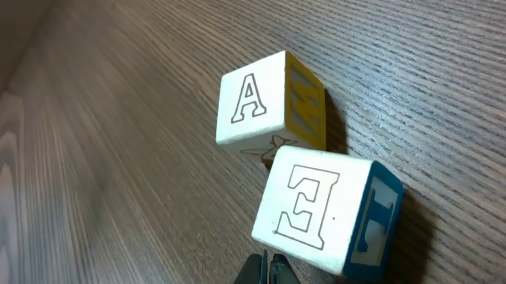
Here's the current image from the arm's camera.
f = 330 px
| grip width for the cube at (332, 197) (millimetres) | 41 |
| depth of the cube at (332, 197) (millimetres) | 84 |
